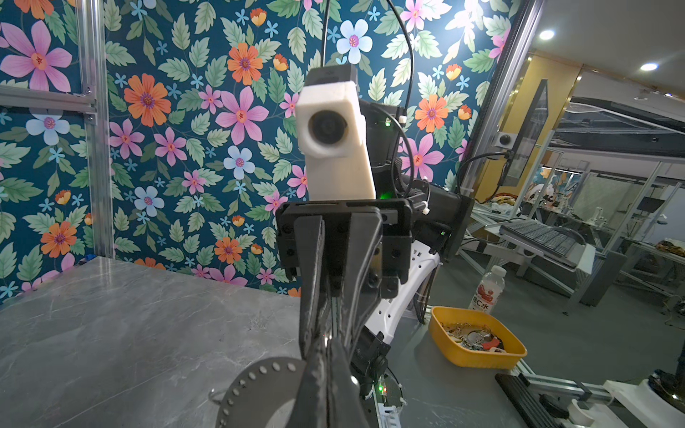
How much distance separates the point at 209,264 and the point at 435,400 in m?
0.719

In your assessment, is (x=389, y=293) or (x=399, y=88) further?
(x=399, y=88)

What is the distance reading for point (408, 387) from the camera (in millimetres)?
552

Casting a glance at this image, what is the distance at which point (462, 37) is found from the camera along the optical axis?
0.601 metres

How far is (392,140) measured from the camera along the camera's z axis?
0.251 m

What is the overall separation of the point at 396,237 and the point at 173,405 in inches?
19.22

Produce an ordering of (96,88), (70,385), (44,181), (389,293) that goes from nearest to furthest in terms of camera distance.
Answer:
(389,293) → (70,385) → (44,181) → (96,88)

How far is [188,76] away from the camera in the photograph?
62.5 cm

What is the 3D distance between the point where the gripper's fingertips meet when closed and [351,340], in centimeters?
1.8

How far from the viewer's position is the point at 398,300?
1.535 feet

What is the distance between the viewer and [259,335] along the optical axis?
0.589 meters

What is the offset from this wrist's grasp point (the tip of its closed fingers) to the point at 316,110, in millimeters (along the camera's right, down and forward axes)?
(-6, -106, 39)

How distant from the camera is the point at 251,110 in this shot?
650 mm

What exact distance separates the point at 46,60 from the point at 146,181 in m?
0.299

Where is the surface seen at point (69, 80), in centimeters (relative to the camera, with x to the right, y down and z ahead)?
(-61.8, -30.7, 57.0)

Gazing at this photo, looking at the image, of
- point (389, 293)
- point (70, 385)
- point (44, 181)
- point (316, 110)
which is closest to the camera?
point (316, 110)

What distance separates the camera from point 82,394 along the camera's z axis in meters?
0.397

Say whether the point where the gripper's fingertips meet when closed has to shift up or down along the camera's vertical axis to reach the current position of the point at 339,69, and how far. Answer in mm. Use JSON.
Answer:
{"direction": "up", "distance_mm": 136}

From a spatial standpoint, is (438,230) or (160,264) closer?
(438,230)

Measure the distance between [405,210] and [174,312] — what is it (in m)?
0.637

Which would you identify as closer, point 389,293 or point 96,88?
point 389,293

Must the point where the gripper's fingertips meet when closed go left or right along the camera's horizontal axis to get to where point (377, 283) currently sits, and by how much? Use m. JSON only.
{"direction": "right", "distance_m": 0.036}

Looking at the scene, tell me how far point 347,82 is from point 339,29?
1.913ft

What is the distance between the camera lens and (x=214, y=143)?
676 mm

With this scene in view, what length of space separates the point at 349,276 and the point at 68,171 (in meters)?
0.839

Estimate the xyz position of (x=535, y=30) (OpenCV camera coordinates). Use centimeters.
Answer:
(49.7, -41.8, 57.4)

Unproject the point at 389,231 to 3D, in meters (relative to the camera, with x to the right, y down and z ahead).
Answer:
(0.049, 0.011, 0.195)
